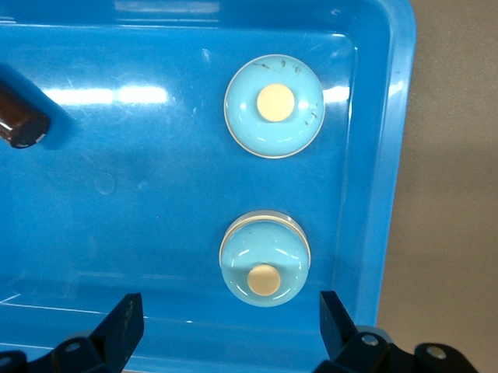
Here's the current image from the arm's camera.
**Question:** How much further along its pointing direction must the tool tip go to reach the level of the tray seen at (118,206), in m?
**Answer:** About 0.064 metres.

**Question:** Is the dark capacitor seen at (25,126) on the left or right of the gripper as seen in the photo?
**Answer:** Left.

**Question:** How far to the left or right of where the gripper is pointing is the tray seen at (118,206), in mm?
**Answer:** 87 millimetres left.

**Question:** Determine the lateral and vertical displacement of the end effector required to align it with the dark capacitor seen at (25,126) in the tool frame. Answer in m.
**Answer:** 0.137 metres left, 0.096 metres up.

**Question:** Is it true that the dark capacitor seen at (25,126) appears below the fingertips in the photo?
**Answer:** No.

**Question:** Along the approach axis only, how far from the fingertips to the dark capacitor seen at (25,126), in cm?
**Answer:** About 4.5 centimetres.

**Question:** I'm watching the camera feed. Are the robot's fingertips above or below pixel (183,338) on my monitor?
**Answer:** Above.

